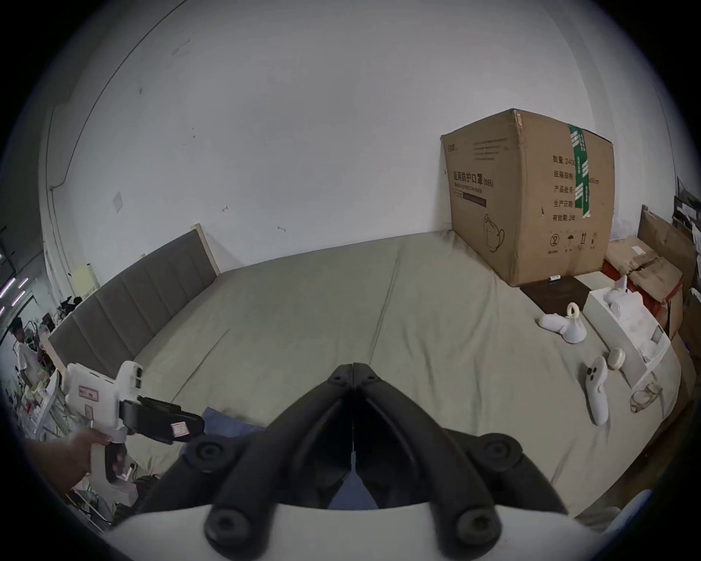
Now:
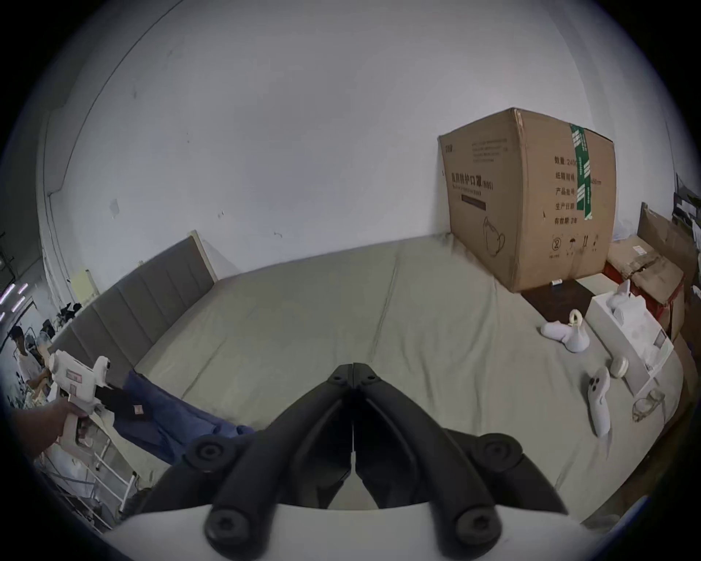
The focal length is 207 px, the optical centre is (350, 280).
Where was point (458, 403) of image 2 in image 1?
[459, 388]
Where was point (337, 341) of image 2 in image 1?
[340, 330]
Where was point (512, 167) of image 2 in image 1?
[511, 165]
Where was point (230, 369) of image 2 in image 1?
[234, 357]
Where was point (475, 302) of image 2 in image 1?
[474, 294]
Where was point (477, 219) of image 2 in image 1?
[477, 216]
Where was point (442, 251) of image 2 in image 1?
[443, 247]
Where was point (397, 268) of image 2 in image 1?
[399, 263]
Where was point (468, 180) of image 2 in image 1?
[469, 179]
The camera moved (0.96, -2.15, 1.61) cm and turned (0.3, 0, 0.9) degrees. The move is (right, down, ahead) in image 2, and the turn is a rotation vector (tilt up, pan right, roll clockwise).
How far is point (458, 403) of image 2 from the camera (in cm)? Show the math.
Same point in image 1: (459, 388)
Lens distortion: too large to triangulate
Estimated depth ≈ 28.7 cm
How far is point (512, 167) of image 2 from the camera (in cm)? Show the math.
Same point in image 1: (511, 165)
Lens distortion: too large to triangulate
Estimated depth ≈ 36.1 cm
